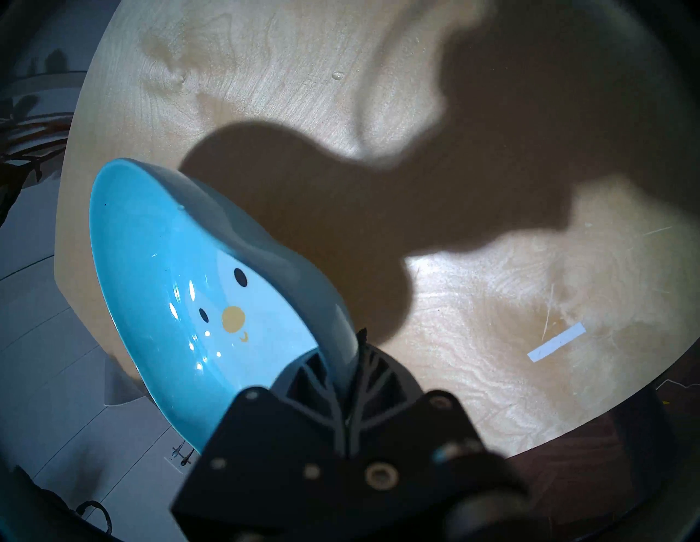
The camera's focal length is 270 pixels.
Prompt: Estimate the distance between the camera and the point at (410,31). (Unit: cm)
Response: 13.0

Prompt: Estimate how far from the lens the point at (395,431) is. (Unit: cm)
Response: 6.3

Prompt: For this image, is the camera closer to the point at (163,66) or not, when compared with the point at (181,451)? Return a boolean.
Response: True

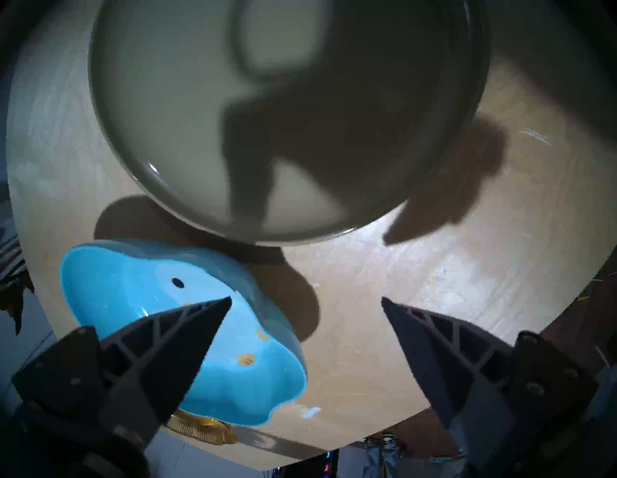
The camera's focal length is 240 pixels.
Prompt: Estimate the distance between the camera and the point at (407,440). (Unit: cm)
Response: 191.8

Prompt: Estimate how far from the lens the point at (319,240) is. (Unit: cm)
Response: 12.6

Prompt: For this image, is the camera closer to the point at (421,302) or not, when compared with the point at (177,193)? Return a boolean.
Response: False

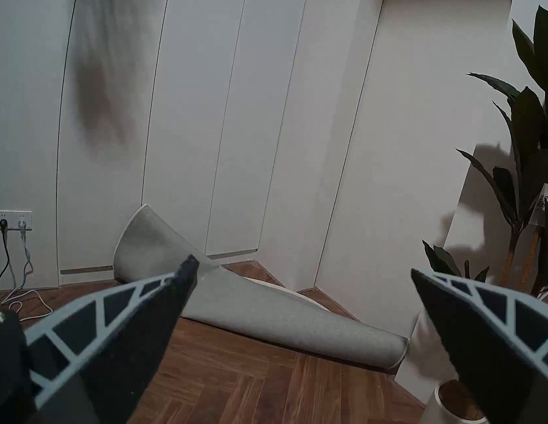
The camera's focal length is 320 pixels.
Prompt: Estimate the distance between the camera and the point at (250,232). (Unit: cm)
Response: 221.6

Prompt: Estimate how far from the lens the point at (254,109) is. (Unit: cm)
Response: 187.7

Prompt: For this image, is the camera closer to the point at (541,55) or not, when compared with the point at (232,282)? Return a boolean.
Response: True

